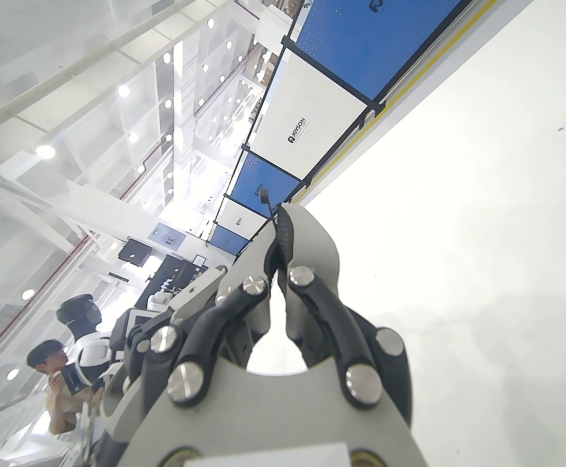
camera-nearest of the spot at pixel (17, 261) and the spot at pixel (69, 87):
The spot at pixel (69, 87)
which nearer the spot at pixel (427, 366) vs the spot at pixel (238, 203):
The spot at pixel (427, 366)
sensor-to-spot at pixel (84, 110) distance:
4.24 m
